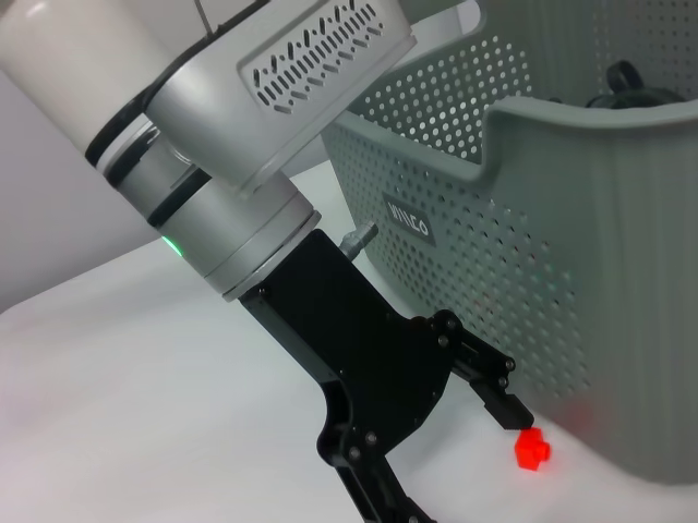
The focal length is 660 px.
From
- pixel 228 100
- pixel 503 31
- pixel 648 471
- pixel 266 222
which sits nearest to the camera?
pixel 228 100

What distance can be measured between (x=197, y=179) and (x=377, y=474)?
0.13 m

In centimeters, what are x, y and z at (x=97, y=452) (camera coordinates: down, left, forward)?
(12.8, 17.5, 45.3)

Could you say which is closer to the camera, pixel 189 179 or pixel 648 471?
pixel 189 179

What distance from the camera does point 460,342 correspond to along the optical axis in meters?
0.29

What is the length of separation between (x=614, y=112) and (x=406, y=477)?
0.745 feet

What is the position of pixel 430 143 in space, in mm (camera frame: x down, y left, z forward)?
(-103, -63, 559)

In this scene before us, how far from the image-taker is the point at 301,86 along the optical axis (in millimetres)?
217

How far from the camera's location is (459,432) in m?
0.37

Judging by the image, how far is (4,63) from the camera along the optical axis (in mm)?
231

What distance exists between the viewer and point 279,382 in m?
0.45

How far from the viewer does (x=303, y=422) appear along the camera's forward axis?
16.27 inches

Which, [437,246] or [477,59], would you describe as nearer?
[437,246]

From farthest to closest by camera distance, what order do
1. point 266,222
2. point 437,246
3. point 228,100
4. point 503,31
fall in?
point 503,31 → point 437,246 → point 266,222 → point 228,100

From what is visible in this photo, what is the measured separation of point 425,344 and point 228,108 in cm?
12.8

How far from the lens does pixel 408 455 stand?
36.6 cm

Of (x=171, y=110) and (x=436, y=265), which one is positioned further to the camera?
(x=436, y=265)

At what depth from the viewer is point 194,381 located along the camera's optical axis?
0.48 m

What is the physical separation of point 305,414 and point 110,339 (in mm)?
238

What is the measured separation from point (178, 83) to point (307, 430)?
0.26 metres

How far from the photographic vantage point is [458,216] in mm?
314

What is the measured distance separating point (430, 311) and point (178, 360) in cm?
21.1

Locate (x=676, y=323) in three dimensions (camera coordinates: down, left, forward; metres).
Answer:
(0.021, -0.115, 0.238)
